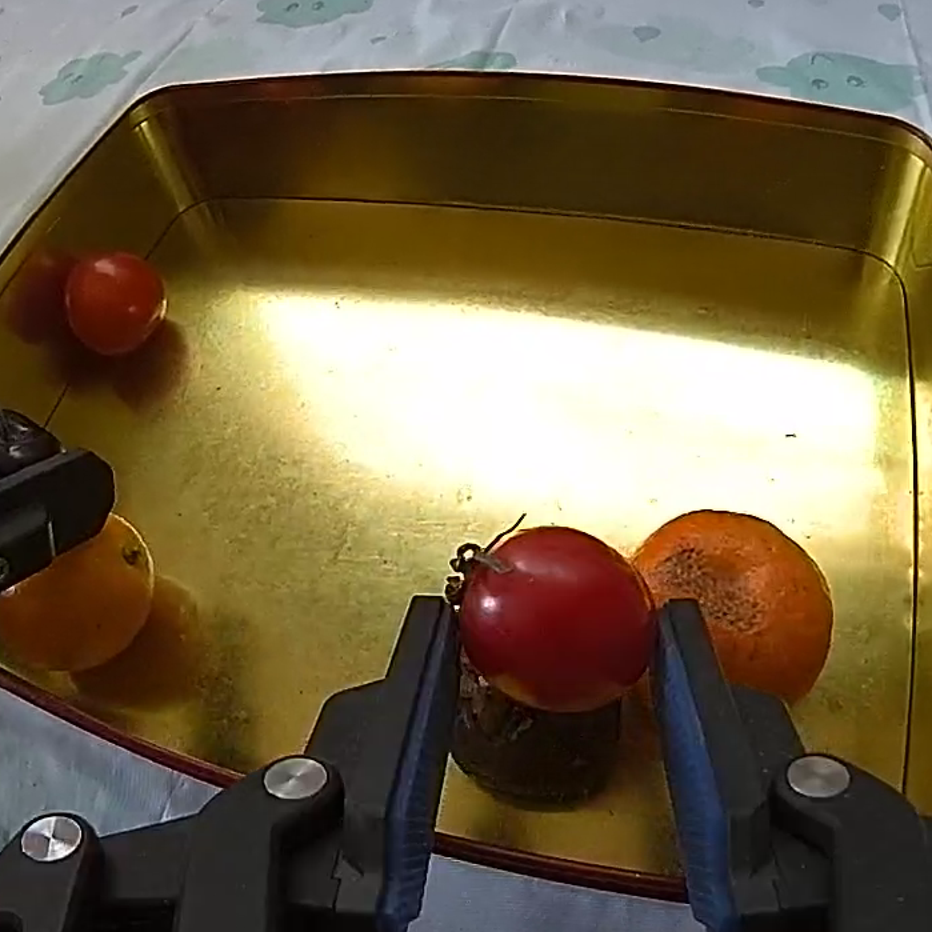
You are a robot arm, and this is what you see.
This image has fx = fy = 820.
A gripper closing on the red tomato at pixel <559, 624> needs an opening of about 27 mm.
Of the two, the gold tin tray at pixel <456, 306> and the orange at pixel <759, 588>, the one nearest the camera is the orange.
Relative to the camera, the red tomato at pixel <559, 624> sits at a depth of 108 mm.
